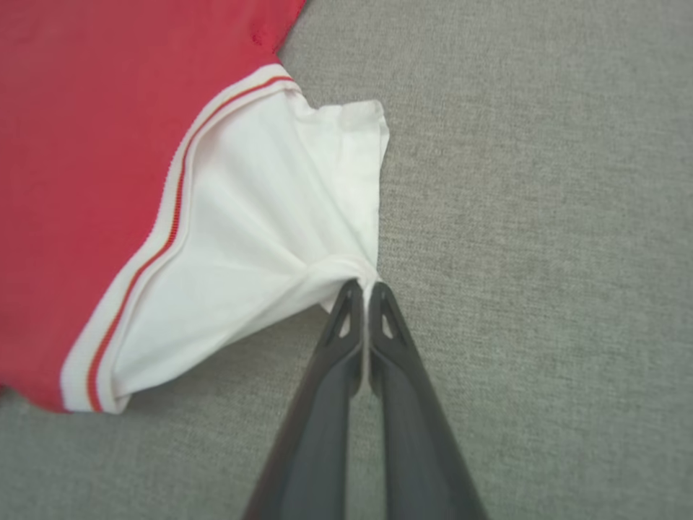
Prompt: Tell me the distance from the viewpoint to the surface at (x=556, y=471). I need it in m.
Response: Roughly 0.101 m from the viewpoint.

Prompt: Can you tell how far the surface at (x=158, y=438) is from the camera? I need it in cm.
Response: I'd estimate 11.8 cm.

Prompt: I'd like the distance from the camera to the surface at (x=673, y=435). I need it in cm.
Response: Depth: 10.2 cm.

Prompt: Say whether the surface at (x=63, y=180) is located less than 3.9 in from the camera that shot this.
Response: no

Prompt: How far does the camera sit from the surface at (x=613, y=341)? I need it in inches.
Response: I'd estimate 4.5 in.

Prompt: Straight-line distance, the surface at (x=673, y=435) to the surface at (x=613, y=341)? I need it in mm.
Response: About 31 mm apart.

